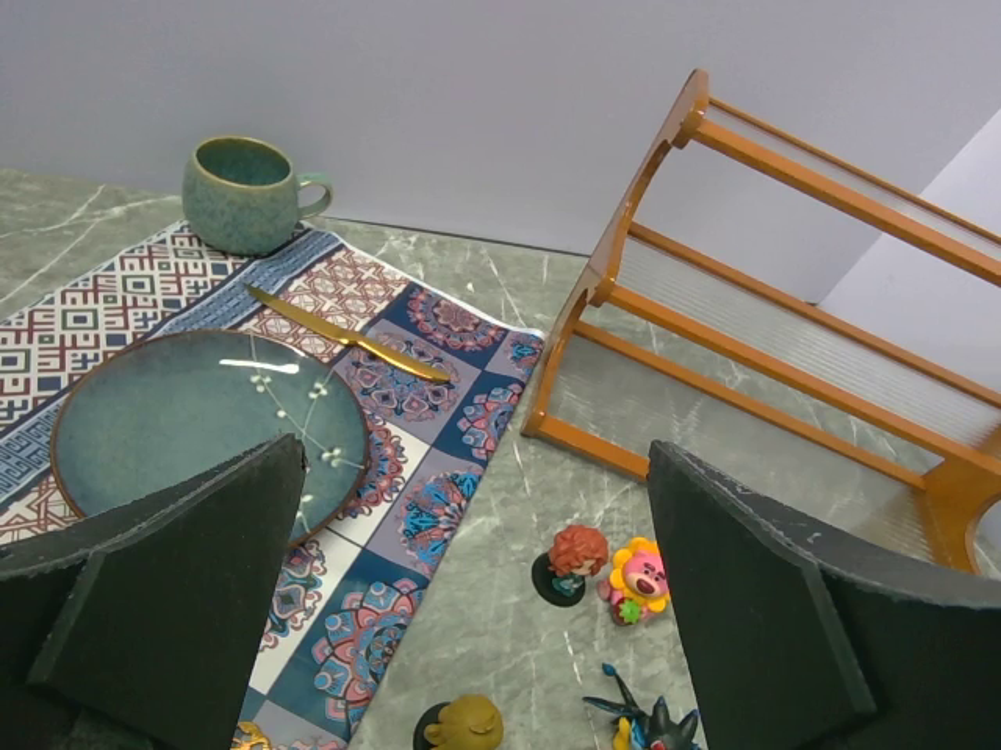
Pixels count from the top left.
A straight line from the red-haired toy at pixel [579, 553] to the brown toy at pixel [466, 722] would be 0.15 metres long.
The width of the red-haired toy at pixel [579, 553] is 0.04 metres.
Of the red-haired toy at pixel [579, 553] and the brown toy at pixel [466, 722], the more distant from the viewpoint is the red-haired toy.
